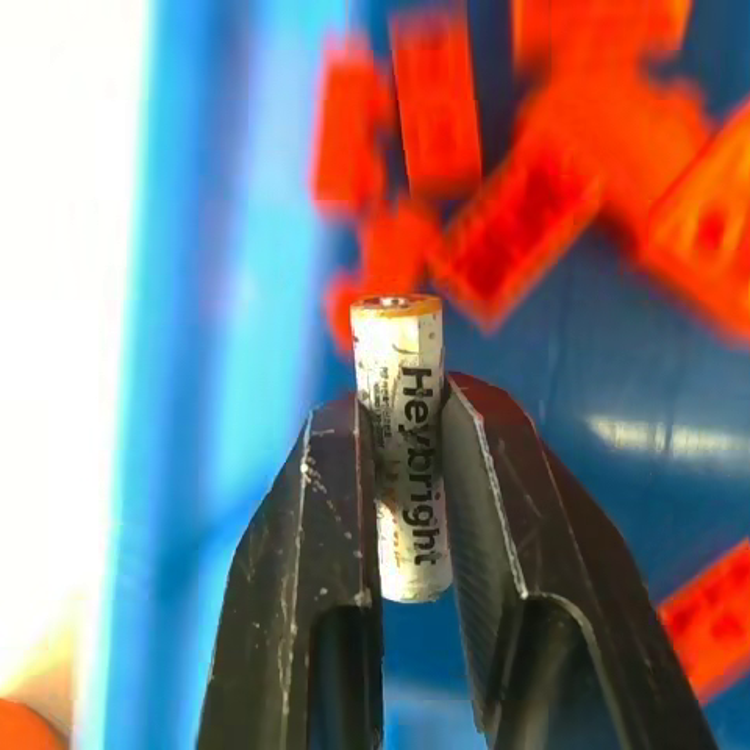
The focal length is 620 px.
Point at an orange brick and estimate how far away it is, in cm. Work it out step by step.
Pixel: (430, 39)
Edges: (399, 107), (474, 99)
Size in pixels = √((474 − 399)² + (107 − 99)²) = 75 px
Real size ≈ 1.4 cm
Depth = focal length × real size / size in pixels = 620 × 1.4 / 75 = 11.6 cm
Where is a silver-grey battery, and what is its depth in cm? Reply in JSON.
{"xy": [396, 328], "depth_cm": 8.8}
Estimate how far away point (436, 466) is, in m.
0.10
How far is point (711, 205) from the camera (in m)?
0.11
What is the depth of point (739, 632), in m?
0.13
